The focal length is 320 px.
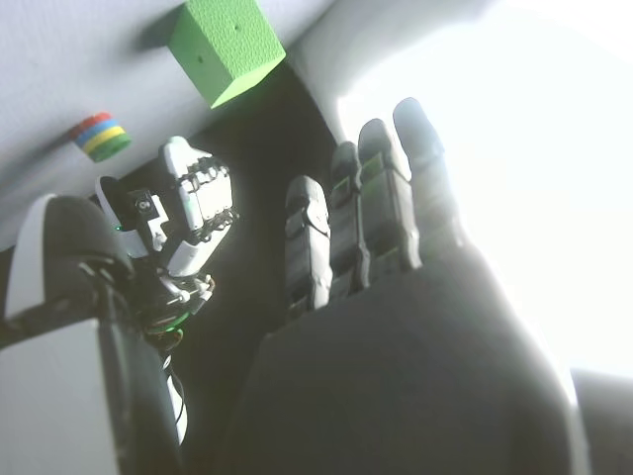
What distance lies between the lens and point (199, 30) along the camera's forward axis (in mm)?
249

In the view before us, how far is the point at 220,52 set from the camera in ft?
0.835

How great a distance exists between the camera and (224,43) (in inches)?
10.15

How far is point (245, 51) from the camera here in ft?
0.887

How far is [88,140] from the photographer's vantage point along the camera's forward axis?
325 mm
